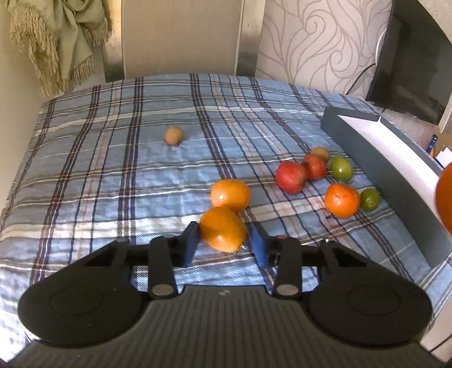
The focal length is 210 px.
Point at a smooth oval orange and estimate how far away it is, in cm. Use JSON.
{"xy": [222, 229], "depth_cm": 14.6}
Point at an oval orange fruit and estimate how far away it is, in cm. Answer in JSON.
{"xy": [341, 197], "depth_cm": 18.1}
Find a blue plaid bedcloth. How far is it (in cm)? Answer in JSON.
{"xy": [99, 175], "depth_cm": 20.5}
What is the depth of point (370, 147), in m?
0.23
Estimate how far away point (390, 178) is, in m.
0.20
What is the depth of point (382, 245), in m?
0.16
